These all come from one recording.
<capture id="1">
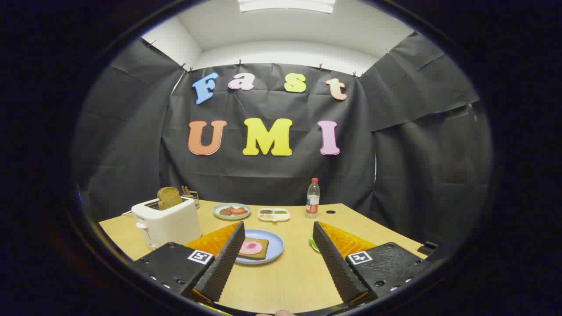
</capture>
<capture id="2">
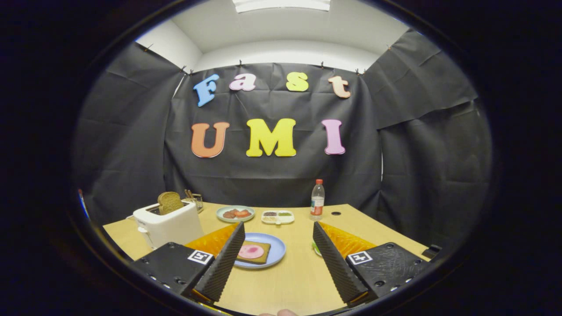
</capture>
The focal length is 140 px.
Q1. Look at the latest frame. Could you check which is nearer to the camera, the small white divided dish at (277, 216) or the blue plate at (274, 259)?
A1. blue plate

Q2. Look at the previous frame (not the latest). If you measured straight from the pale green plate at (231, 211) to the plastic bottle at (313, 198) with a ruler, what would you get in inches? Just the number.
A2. 16.4

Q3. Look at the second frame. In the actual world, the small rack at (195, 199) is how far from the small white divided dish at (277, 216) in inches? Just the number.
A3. 17.8

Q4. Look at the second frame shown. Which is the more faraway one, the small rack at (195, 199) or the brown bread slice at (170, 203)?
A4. small rack

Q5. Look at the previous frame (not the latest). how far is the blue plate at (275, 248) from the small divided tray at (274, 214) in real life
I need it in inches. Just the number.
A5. 12.3

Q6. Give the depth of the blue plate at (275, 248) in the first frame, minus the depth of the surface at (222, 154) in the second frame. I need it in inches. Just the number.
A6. -23.8

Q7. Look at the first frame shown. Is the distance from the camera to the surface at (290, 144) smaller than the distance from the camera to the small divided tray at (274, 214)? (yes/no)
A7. no

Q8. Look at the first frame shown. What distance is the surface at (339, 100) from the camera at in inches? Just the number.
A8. 41.8

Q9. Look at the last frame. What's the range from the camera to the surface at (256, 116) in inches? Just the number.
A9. 39.4

